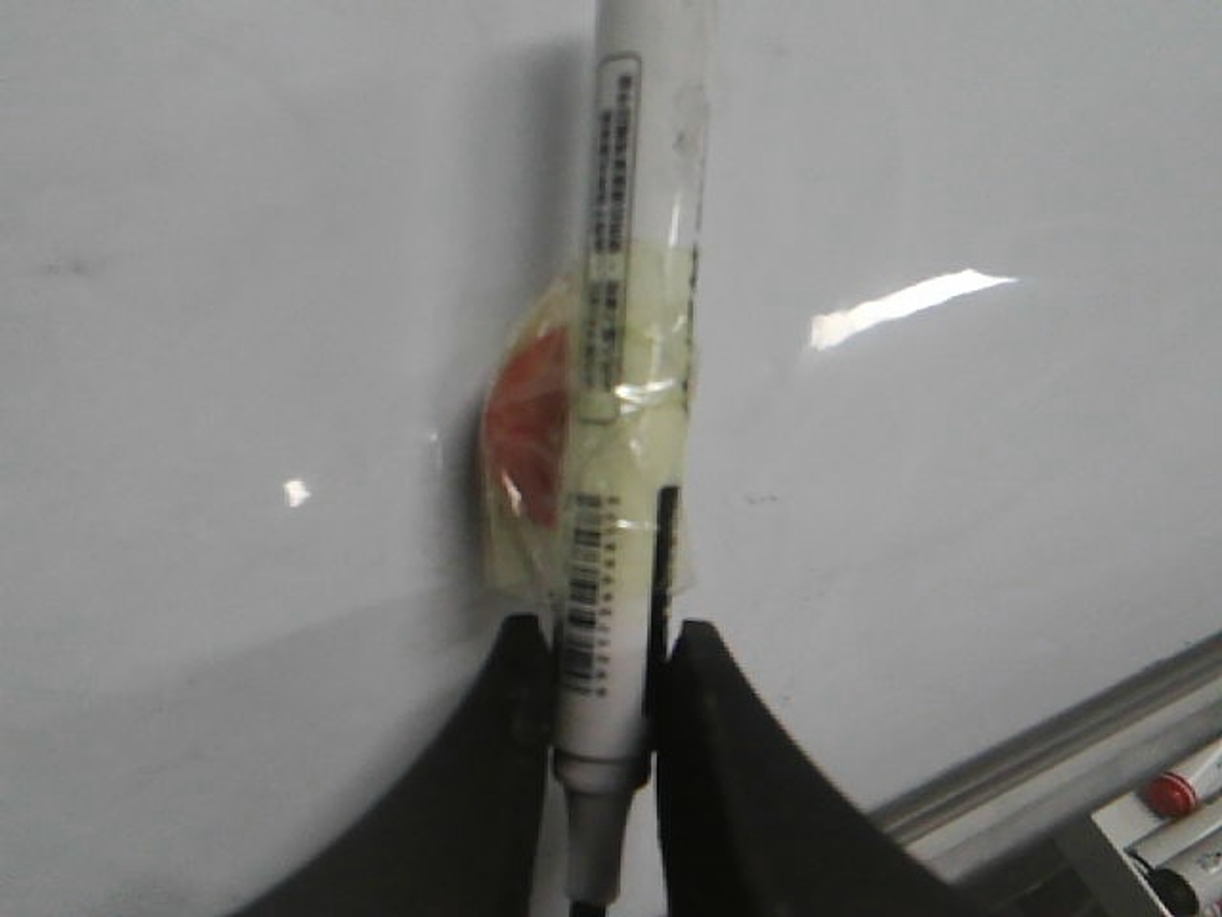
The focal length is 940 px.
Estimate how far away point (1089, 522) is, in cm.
18.6
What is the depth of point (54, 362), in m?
0.114
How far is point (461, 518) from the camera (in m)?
0.135
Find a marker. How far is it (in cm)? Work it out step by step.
Pixel: (621, 478)
Opposite edges: (565, 451), (681, 460)
Span in the image = sqrt((681 - 565)^2 + (460 - 451)^2) = 116 px
Physical span ≈ 1.3 cm
Distance from the camera = focal length * physical span / span in the image = 940 * 1.3 / 116 = 10.5 cm
